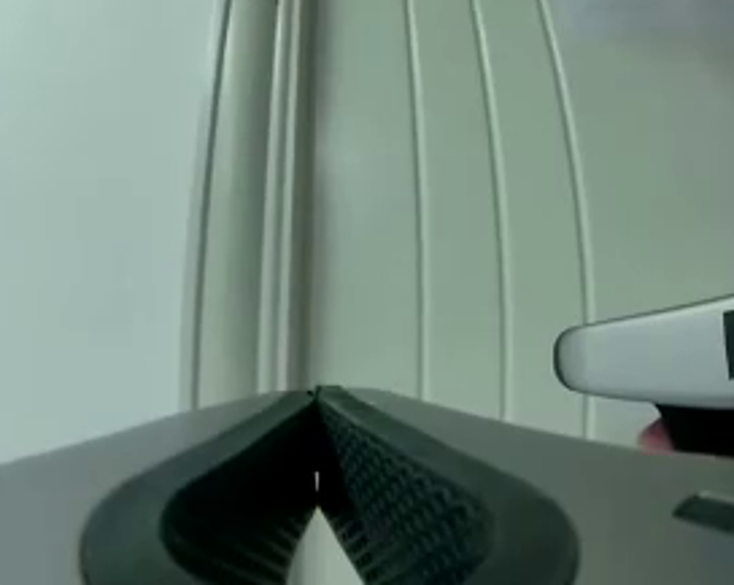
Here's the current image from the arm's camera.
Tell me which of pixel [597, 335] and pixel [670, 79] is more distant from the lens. Pixel [670, 79]
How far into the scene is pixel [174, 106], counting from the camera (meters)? Approximately 0.414m
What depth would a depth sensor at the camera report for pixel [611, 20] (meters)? Approximately 0.339m
